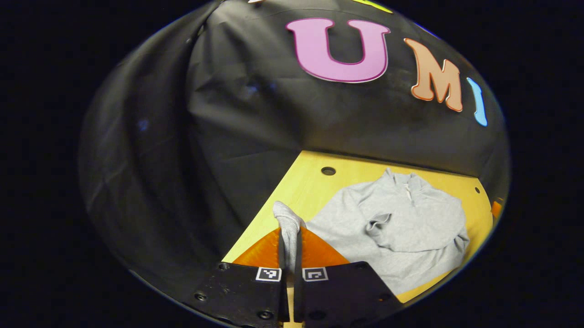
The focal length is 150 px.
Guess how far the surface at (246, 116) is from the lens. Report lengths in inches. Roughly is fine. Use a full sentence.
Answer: From the viewpoint of this photo, the surface at (246, 116) is 20 inches away.
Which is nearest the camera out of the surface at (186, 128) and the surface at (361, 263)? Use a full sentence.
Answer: For the surface at (186, 128) versus the surface at (361, 263), closer to the camera is the surface at (361, 263).
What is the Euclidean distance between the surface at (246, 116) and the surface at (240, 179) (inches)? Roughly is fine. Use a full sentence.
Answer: A straight line from the surface at (246, 116) to the surface at (240, 179) would be 13 inches long.
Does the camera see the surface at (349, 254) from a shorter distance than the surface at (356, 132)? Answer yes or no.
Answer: yes
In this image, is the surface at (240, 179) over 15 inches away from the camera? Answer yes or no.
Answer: yes
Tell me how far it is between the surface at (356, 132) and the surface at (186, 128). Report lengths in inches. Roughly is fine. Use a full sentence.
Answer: The Euclidean distance from the surface at (356, 132) to the surface at (186, 128) measures 25 inches.
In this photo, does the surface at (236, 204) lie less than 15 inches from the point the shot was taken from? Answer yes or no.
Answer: no
